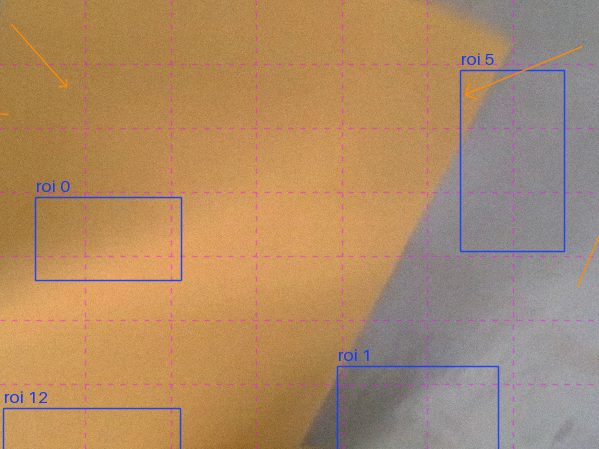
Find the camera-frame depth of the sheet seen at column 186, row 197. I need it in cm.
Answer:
11.4
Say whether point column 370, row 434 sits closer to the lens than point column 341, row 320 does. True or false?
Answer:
False
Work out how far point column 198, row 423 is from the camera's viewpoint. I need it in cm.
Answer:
14.7
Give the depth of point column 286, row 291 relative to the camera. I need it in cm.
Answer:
14.6
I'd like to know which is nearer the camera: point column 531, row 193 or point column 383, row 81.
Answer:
point column 383, row 81
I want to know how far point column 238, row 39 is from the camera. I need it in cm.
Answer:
10.6
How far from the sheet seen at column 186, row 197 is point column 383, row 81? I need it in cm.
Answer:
4.4
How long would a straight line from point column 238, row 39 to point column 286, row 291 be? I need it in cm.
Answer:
5.6
